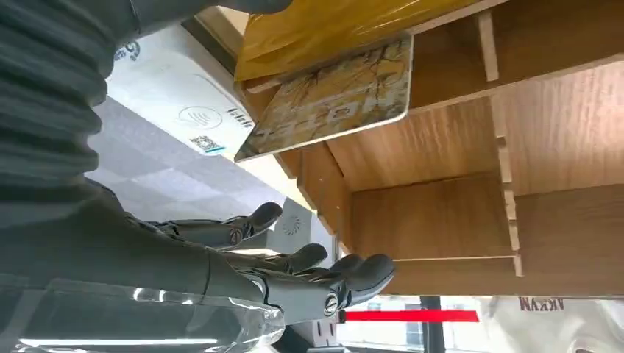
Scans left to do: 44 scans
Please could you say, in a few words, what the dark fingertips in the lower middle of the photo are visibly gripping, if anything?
Nothing that can be seen
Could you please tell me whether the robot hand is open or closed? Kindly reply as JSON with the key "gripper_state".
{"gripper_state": "open"}
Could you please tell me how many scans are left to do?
There are 44 scans left to do.
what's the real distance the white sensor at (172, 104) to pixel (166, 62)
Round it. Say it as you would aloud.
four centimetres
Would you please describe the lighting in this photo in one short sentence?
The scene is brightly lit, with the area near the window looking washed out.
